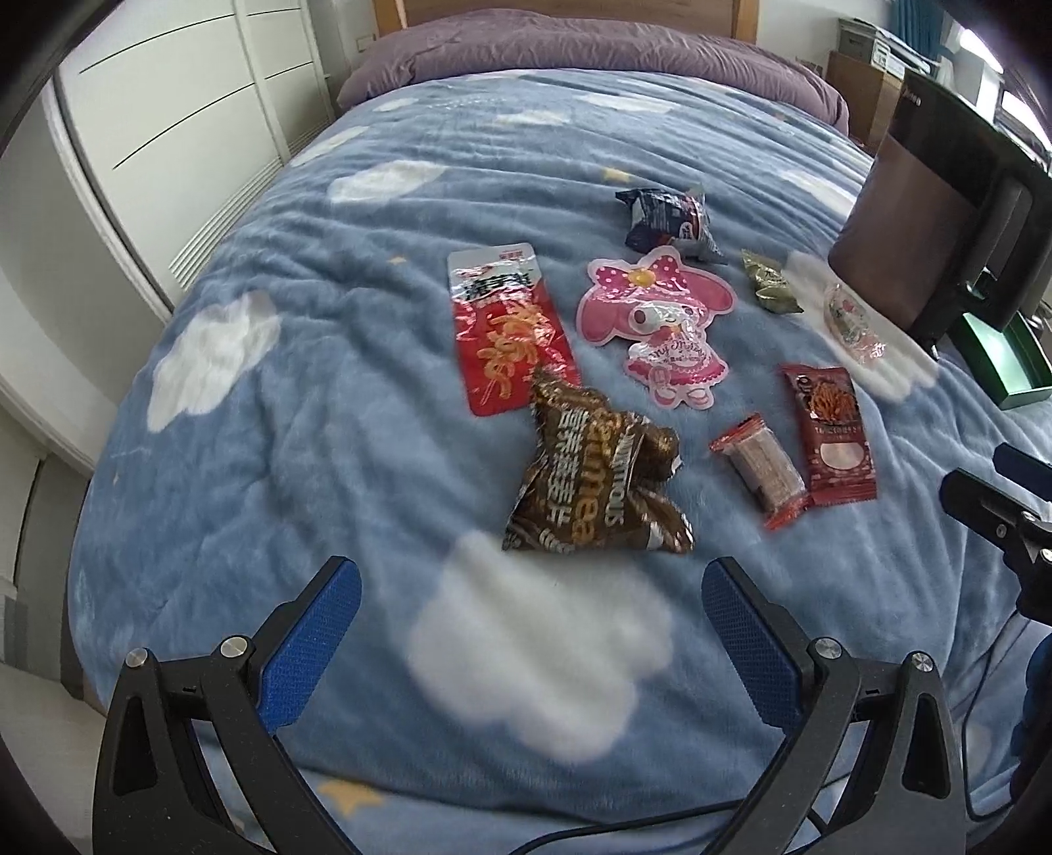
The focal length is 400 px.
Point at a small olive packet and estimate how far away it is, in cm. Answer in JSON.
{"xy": [770, 283], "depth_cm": 22.7}
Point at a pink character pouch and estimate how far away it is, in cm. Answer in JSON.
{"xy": [661, 329], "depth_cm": 22.2}
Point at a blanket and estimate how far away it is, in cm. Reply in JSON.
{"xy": [329, 408], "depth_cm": 22.2}
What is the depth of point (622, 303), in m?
0.236
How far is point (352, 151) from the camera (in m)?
0.451
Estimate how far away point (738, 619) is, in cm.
8.5
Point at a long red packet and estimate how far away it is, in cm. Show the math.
Pixel: (510, 336)
Edges: (454, 339), (556, 314)
Apparent span = sqrt((556 - 454)^2 + (339 - 314)^2) = 105 px
Real span: about 6.4 cm
Depth = focal length * real span / apparent span = 400 * 6.4 / 105 = 24.4 cm
